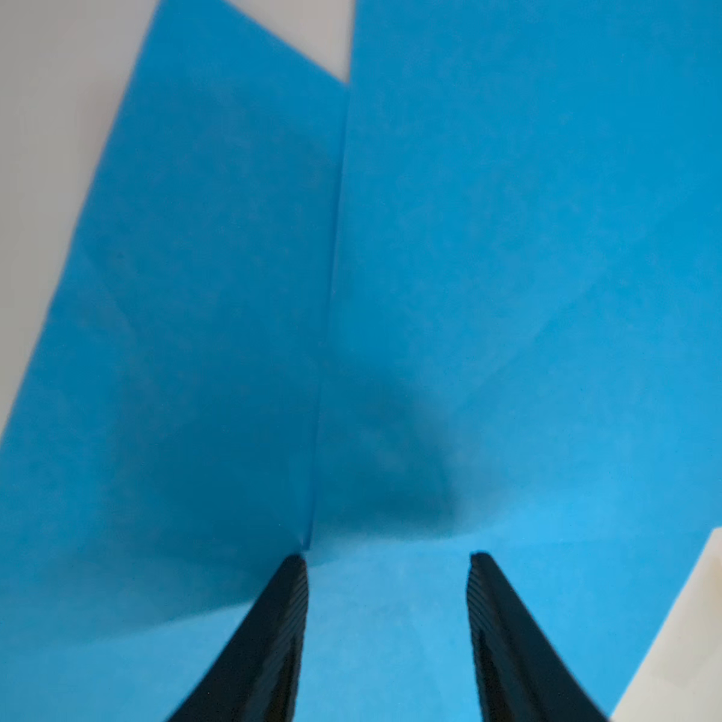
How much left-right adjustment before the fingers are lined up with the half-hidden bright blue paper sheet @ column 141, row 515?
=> For the half-hidden bright blue paper sheet @ column 141, row 515: 0.051 m to the left.
